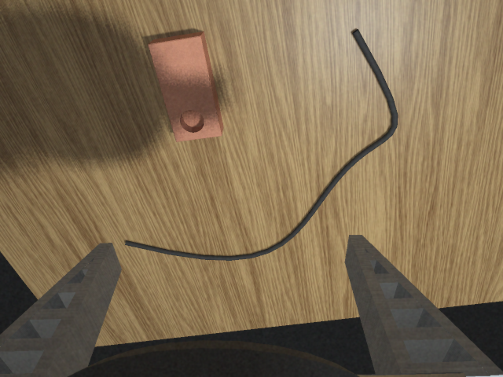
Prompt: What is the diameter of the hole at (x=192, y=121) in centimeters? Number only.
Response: 1.6

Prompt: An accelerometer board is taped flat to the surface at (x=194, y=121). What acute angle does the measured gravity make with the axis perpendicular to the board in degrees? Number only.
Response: 0

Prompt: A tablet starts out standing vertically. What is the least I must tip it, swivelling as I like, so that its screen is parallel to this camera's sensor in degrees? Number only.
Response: 57

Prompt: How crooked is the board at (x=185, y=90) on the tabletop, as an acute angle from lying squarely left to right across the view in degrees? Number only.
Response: 81

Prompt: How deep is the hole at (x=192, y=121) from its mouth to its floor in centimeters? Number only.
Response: 0.9

